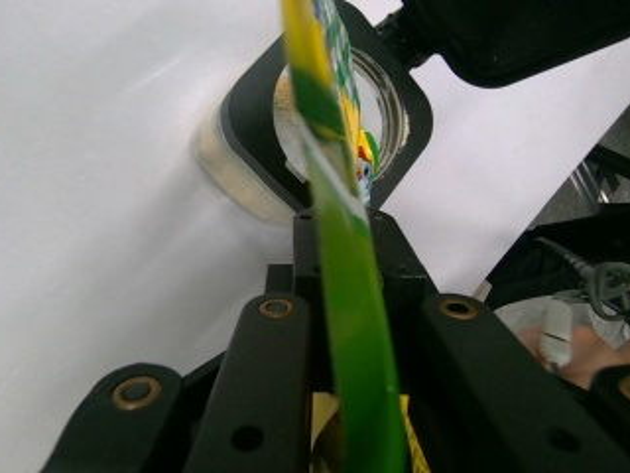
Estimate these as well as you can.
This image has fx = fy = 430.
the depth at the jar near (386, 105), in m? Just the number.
0.178
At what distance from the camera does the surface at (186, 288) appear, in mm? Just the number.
224
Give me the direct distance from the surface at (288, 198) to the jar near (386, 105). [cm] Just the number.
5.8
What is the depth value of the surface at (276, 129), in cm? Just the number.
15.5
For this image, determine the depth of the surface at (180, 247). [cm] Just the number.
22.1
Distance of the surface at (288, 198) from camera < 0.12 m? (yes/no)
No
